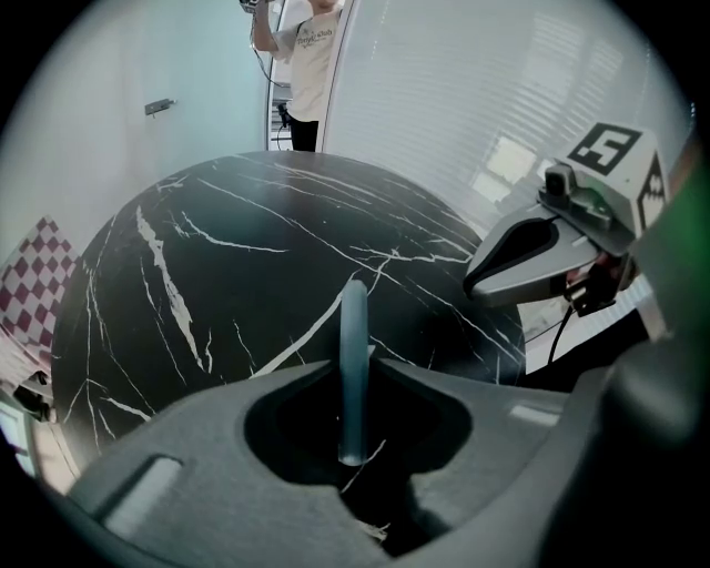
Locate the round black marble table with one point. (x=223, y=276)
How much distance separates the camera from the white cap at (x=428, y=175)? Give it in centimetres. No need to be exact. I can't find the white cap in this picture.
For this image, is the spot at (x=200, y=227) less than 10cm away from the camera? No.
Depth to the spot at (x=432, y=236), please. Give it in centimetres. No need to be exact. 28cm.
